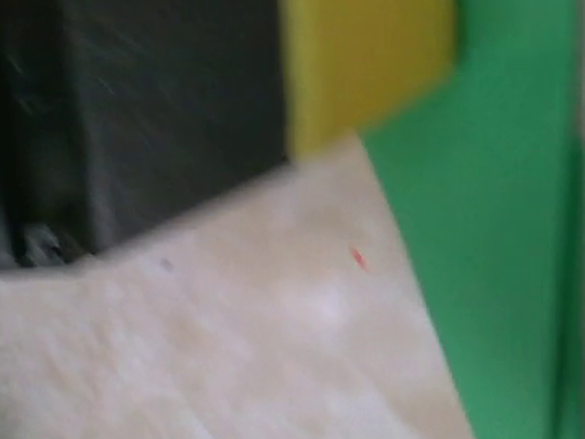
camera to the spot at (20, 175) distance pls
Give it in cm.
The camera is 9.6 cm from the spot at (20, 175).

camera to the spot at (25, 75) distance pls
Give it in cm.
The camera is 8.8 cm from the spot at (25, 75).

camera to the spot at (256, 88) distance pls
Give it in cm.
The camera is 8.9 cm from the spot at (256, 88).

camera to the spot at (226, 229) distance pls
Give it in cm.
The camera is 17.5 cm from the spot at (226, 229).

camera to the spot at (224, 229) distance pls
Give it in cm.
The camera is 17.6 cm from the spot at (224, 229).

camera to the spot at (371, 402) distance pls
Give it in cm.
The camera is 14.5 cm from the spot at (371, 402).

